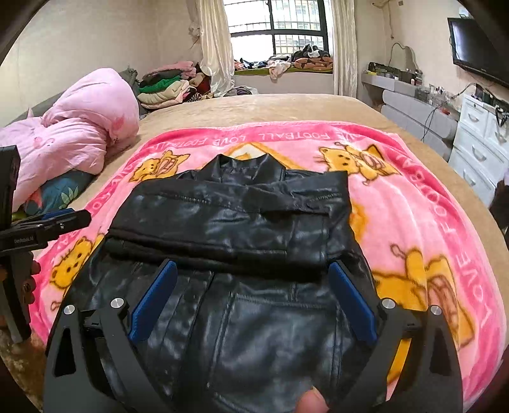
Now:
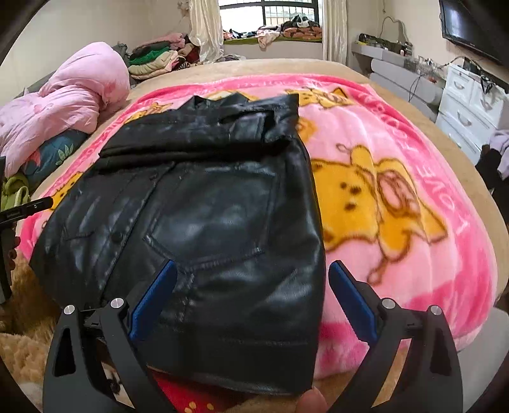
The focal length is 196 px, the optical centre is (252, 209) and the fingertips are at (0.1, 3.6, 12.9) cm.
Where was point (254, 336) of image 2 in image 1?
out of view
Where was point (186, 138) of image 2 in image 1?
[226, 246]
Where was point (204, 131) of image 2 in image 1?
[247, 236]
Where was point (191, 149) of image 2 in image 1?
[232, 260]
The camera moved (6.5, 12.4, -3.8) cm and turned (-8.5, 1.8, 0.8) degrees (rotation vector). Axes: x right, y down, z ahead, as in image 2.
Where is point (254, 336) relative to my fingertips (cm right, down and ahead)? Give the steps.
Match in image 1: out of view, so can't triangulate
Estimated depth ≈ 11.5 cm
Right of the camera ≈ 0.1 cm
Down from the camera ≈ 8.8 cm
From the fingertips = (right, down, depth) - fingertips = (0.1, 8.8, 11.5) - (0.1, 3.6, 12.9) = (0.0, 5.2, -1.4) cm
If I closed now, would that point be between the fingertips? no
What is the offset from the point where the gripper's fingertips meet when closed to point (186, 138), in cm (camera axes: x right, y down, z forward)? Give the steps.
Match in image 1: (226, 246)
Lens distortion: too large to triangulate
Estimated depth ≈ 28.7 cm
Right of the camera ≈ -10.6 cm
Down from the camera ≈ -11.5 cm
From the fingertips = (right, down, depth) - fingertips = (-10.6, -11.5, 28.7) - (0.1, 3.6, 12.9) = (-10.7, -15.1, 15.8) cm
If I closed now, would that point be between the fingertips? no
